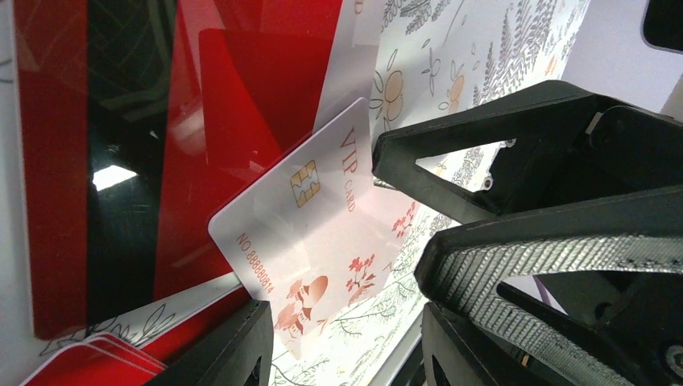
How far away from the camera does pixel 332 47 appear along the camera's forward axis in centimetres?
8.1

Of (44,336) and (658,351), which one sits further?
(658,351)

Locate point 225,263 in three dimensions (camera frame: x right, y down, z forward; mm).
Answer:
(-27, 16, 80)

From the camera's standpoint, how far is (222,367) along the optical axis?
2.40 inches

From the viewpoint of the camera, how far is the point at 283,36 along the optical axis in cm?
6.8

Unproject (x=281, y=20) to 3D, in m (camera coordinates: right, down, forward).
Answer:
(-0.012, -0.033, 0.066)

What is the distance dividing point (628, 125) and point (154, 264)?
14.0cm

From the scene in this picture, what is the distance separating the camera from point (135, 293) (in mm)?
64

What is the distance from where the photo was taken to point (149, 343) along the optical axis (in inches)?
2.79

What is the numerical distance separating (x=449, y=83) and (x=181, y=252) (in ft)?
0.404

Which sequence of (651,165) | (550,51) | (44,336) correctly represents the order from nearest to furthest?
1. (44,336)
2. (651,165)
3. (550,51)

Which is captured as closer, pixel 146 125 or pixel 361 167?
pixel 146 125

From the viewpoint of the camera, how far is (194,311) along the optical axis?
0.255 feet

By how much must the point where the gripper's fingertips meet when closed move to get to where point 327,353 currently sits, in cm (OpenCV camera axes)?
(-0.9, 3.7, 5.9)

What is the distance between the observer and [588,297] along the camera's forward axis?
116 mm

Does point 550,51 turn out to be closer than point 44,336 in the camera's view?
No

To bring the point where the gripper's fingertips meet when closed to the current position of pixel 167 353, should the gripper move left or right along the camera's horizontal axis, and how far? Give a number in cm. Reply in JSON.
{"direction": "left", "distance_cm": 4.1}

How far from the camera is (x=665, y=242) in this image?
65mm

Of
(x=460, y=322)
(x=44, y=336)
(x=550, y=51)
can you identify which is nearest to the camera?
(x=44, y=336)

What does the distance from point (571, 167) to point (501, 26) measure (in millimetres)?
84

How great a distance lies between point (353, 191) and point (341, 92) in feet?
0.117

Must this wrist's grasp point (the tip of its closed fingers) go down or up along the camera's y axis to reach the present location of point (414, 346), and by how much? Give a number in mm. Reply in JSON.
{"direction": "down", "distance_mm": 95}

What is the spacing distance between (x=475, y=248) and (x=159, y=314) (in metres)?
0.065

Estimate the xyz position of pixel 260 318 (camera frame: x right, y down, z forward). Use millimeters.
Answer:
(-20, 30, 84)

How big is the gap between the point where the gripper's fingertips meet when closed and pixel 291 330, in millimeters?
32

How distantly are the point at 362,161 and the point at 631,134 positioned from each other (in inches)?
3.40

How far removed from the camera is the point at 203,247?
0.073 meters
